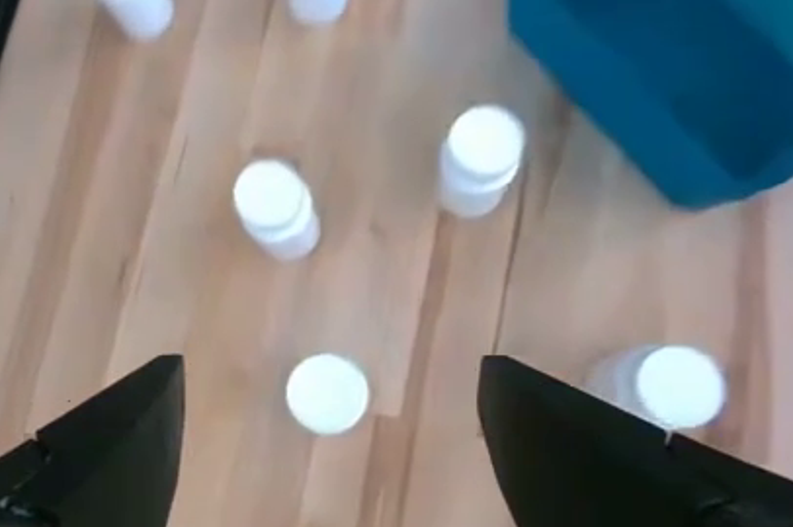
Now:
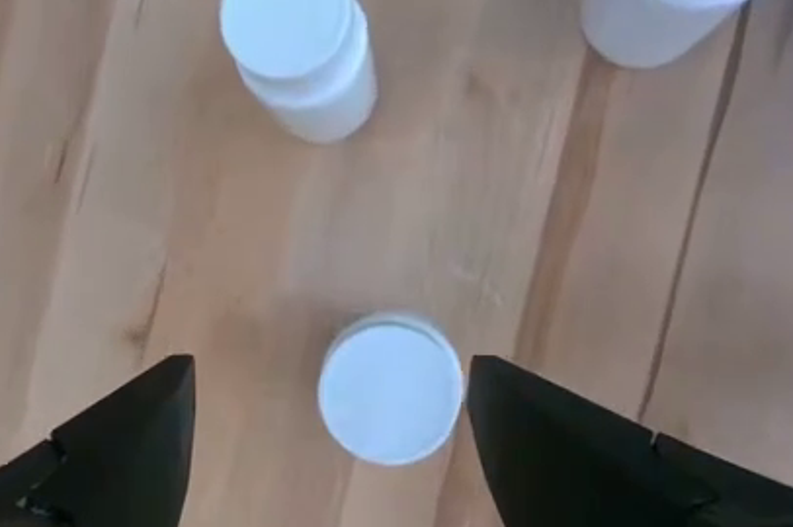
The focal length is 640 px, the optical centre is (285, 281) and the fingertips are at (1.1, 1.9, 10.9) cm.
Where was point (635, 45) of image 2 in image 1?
[462, 207]
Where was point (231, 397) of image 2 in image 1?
[232, 420]
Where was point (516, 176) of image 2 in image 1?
[403, 279]
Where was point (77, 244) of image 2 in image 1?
[131, 321]
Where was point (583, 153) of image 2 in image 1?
[440, 265]
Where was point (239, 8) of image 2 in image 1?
[244, 191]
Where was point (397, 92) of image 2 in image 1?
[332, 231]
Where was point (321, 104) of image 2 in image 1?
[288, 239]
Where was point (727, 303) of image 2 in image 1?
[528, 349]
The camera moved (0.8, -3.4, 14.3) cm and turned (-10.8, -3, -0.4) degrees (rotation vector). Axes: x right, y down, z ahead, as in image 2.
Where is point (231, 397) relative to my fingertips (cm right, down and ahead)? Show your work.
Same point in image 1: (232, 420)
Lens distortion: small
Corrected for the turn = (232, 420) rotated by (10.8, 3, 0.4) degrees = (266, 297)
Disparity in y = 297 - 397 = -100 px
Pixels from centre = 297 - 281 = 16 px
Depth = (focal length * move down - pixels from centre * move ahead) / disparity = (640 * (-3.4) - 16 * 14.3) / (-100) = (-2176 - 228.8) / (-100) = -2404.8 / (-100) = 24.0 cm
Right of the camera = (x - centre x) * depth / focal length = (231 - 285) * 24.0 / 640 = -2.0 cm
Down from the camera = (y - centre y) * depth / focal length = (397 - 281) * 24.0 / 640 = 4.3 cm
Offset = (right, down, depth) - fingertips = (-2.0, 4.3, 24.0) - (1.1, 1.9, 10.9) = (-3.1, 2.4, 13.1) cm
Between the fingers? no
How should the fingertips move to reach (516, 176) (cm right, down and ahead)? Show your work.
Same point in image 1: (403, 279)
Lens distortion: small
Corrected for the turn = (403, 279) rotated by (10.8, 3, 0.4) degrees = (441, 157)
Disparity in x = 441 - 516 = -75 px
Pixels from centre = 441 - 285 = 156 px
Depth = (focal length * move right - pixels from centre * move ahead) / disparity = (640 * 0.8 - 156 * 14.3) / (-75) = (512 - 2230.8) / (-75) = -1718.8 / (-75) = 22.9 cm
Right of the camera = (x - centre x) * depth / focal length = (516 - 285) * 22.9 / 640 = 8.3 cm
Down from the camera = (y - centre y) * depth / focal length = (176 - 281) * 22.9 / 640 = -3.8 cm
Offset = (right, down, depth) - fingertips = (8.3, -3.8, 22.9) - (1.1, 1.9, 10.9) = (7.2, -5.7, 12.0) cm
Between the fingers? no
